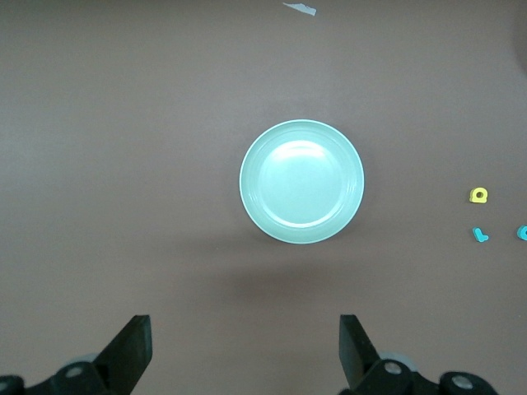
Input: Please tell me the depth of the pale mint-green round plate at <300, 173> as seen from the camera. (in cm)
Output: 52.5cm
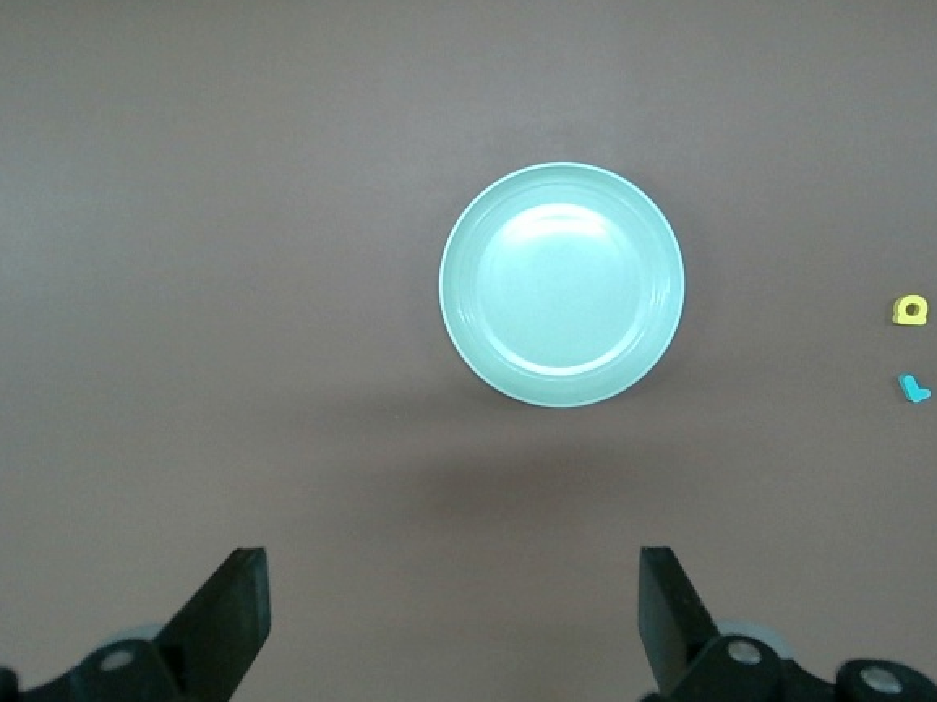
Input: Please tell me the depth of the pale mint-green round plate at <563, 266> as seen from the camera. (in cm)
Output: 52.5cm
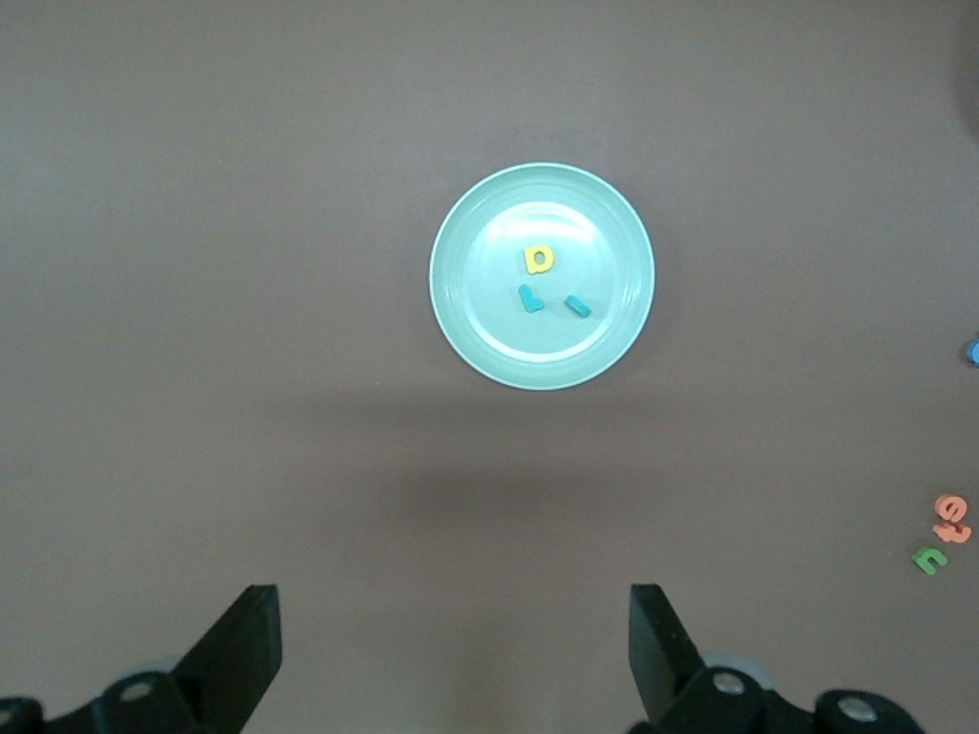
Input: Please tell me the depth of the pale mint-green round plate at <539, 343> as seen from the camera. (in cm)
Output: 54.9cm
